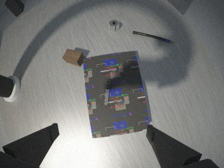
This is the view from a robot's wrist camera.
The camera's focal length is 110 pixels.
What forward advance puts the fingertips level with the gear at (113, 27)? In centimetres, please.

The gear at (113, 27): 18.2 cm.

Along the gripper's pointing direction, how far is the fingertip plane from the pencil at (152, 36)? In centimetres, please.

About 18.6 cm, forward only.

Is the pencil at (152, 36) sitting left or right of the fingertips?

Hmm, right.

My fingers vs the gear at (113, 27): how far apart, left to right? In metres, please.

I'd say 0.019 m right.

